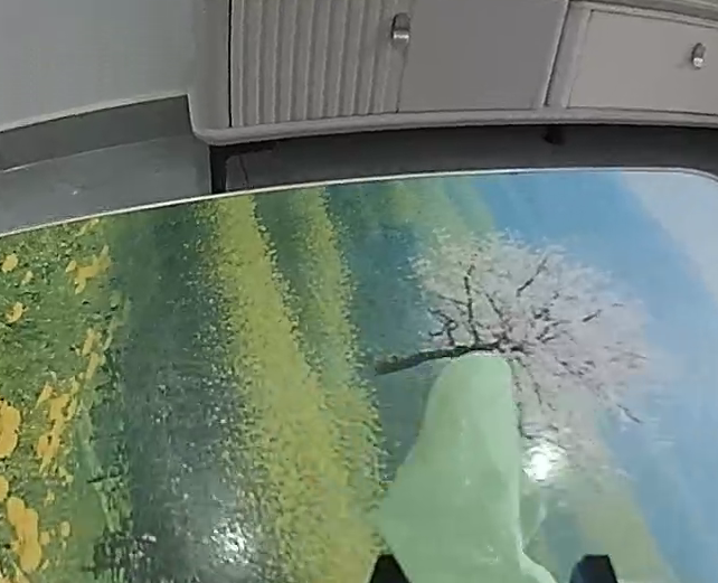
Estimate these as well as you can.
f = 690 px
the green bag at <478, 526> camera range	11.1 centimeters
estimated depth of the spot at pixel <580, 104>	127.9 centimeters
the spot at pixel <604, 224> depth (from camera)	33.4 centimeters
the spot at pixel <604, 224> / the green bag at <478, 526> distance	25.7 centimeters
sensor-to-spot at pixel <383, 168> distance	131.9 centimeters
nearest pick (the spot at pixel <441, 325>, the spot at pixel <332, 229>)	the spot at pixel <441, 325>
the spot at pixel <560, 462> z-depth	21.9 centimeters
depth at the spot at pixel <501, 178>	36.2 centimeters
